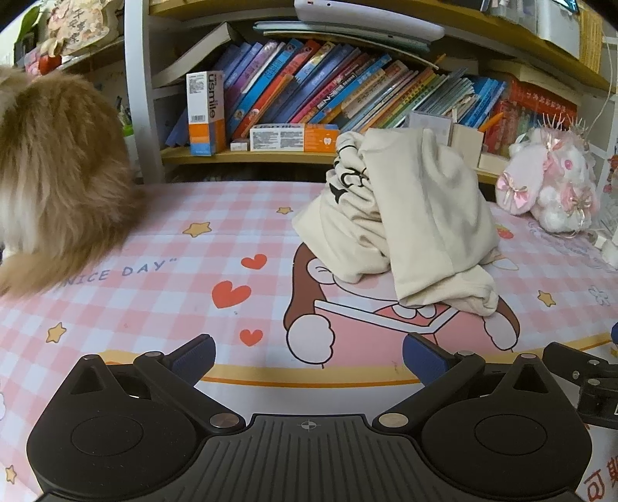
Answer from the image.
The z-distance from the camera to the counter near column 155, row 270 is 25.0cm.
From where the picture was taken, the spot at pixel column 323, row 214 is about 26.4cm away.
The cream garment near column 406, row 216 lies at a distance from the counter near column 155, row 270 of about 23.1cm.
